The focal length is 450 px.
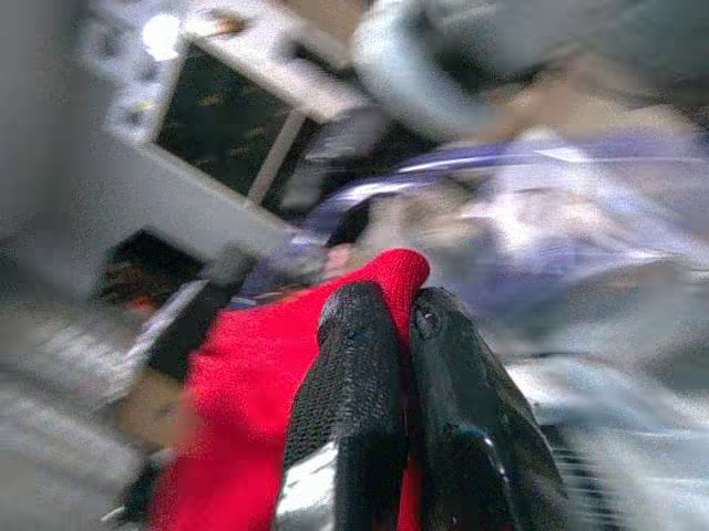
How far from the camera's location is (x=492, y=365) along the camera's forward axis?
0.222 feet

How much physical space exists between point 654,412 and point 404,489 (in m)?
0.184

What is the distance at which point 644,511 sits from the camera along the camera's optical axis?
0.169 meters

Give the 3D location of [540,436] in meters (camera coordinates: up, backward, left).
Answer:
(-0.024, -0.063, -0.026)

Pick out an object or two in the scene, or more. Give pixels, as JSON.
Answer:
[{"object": "red garment", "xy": [256, 397]}]

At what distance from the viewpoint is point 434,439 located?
60 millimetres

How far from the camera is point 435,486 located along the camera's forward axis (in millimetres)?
60

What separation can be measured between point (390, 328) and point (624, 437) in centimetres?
17.4

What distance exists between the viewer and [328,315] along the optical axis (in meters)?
0.080

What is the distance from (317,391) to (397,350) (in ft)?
0.048

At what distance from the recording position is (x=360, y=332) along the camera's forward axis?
0.232 ft

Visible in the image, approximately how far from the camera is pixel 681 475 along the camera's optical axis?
0.555 feet

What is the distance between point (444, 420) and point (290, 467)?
0.070 ft

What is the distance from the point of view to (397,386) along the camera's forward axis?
6.3cm

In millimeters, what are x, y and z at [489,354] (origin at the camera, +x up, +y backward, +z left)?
(-14, -70, -21)
